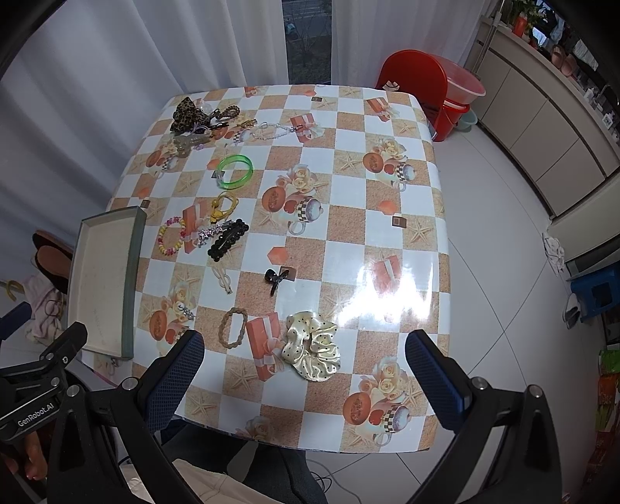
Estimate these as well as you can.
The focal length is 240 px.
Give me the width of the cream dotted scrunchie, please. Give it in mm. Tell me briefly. Around 71mm, I'd say.
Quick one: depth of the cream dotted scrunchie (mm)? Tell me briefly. I'd estimate 307mm.
